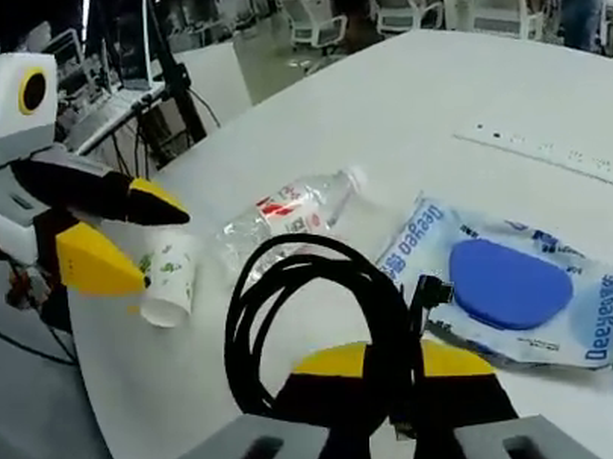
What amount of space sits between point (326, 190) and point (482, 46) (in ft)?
2.27

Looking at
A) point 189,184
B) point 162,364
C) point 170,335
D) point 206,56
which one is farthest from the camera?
point 206,56

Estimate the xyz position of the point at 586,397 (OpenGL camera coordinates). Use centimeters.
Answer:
(18.1, -12.9, -13.5)

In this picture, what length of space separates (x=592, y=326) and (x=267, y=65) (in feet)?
14.43

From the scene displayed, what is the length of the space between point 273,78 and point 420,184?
139.43 inches

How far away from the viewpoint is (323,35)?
106.61 inches

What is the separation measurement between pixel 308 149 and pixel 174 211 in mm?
303

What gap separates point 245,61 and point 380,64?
13.688ft

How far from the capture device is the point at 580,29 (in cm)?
138.8

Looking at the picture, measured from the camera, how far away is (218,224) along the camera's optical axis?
40.6 cm

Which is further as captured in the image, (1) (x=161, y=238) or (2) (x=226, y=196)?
(2) (x=226, y=196)

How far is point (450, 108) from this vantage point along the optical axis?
44.6 cm

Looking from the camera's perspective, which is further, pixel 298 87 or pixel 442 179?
pixel 298 87

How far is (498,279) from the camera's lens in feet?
0.71

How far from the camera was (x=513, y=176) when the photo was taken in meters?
0.30

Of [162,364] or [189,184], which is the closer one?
[162,364]

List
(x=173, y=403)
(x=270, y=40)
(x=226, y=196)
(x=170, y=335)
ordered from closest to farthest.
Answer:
(x=173, y=403) → (x=170, y=335) → (x=226, y=196) → (x=270, y=40)

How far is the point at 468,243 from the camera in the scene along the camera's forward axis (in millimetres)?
253

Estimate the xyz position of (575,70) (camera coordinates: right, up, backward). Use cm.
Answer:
(56.2, 34.2, -44.1)

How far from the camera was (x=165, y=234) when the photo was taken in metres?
0.32

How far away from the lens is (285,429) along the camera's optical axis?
60 millimetres

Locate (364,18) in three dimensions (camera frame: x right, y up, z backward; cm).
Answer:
(49.1, 219.6, -279.8)

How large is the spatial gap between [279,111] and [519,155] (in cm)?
46.1
